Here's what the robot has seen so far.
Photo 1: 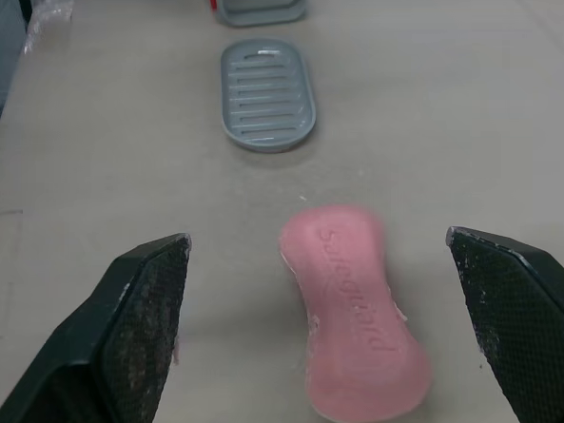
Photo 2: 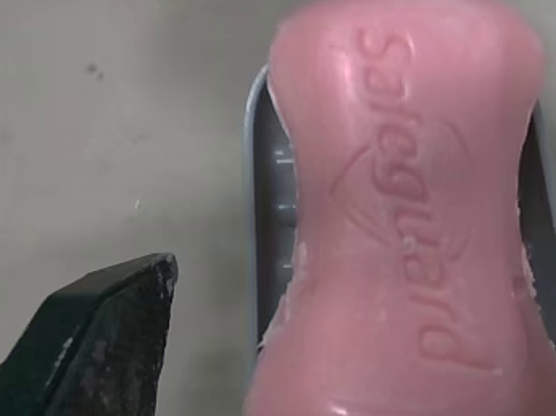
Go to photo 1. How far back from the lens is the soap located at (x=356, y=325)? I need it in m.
0.144
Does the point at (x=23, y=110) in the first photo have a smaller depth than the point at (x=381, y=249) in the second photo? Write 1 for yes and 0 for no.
0
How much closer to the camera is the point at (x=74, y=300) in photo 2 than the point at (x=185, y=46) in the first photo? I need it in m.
0.187
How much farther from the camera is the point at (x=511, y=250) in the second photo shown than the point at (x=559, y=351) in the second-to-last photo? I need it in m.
0.034
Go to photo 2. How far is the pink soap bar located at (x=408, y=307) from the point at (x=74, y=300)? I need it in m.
0.044
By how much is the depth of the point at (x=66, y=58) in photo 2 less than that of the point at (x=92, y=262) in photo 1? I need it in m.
0.031
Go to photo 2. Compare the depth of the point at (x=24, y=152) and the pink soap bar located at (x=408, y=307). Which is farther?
point at (x=24, y=152)
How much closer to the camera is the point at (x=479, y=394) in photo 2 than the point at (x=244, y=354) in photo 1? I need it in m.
0.071
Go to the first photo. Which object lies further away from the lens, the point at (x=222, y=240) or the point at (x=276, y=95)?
point at (x=276, y=95)
